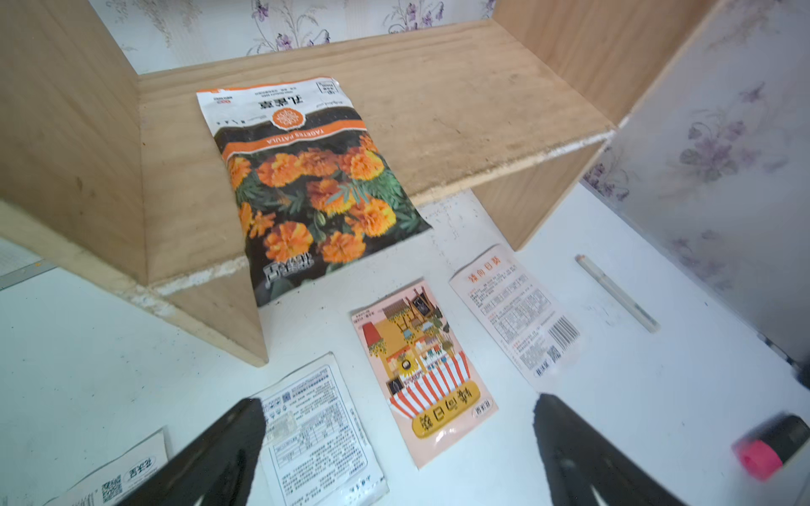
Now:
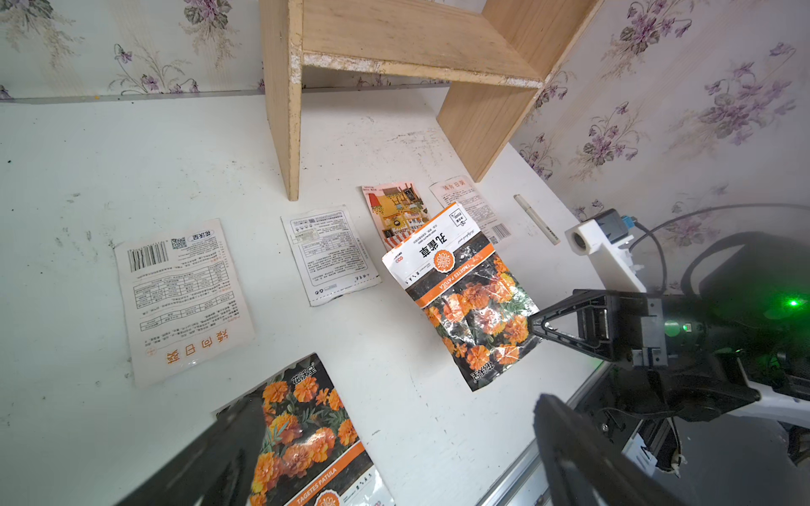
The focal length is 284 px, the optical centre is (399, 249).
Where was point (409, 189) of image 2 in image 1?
[420, 296]
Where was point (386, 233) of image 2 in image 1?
[392, 386]
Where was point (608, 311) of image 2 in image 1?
moved
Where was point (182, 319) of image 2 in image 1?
out of view
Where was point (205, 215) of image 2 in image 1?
[147, 426]
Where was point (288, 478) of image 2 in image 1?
out of view
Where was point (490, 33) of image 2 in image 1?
[509, 57]
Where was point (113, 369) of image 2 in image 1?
out of view
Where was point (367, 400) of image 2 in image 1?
out of view
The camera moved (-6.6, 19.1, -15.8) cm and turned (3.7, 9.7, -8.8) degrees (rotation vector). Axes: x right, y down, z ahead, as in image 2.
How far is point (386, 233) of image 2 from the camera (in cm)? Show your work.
Same point in image 1: (392, 386)
Lens distortion: small, but non-square pixels can throw off triangulation
Depth ≈ 47.6 cm
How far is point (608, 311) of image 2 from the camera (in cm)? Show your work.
Same point in image 1: it moved, so can't triangulate
Depth ≈ 28.6 cm
